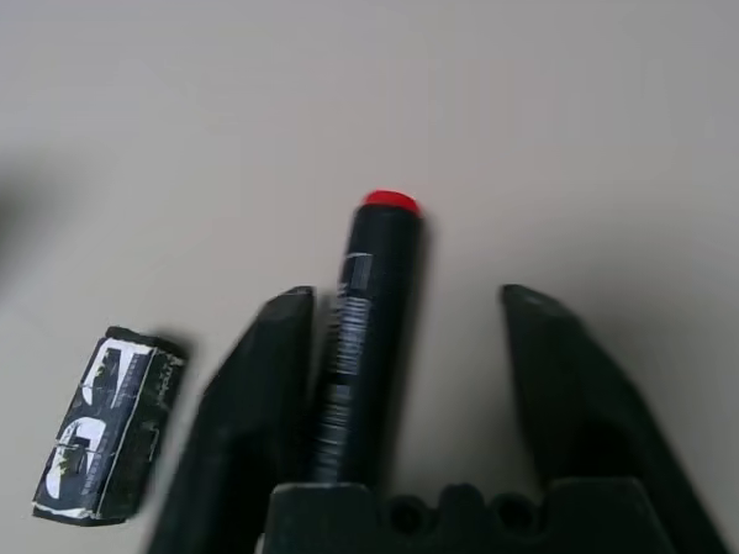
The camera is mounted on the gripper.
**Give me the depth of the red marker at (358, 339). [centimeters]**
~10.5 centimeters

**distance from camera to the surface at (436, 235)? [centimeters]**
~12.8 centimeters

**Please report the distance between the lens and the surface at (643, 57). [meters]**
~0.143 meters

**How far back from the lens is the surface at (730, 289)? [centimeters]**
~11.2 centimeters

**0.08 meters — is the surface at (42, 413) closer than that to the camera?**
No

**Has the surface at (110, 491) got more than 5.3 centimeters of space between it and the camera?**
Yes

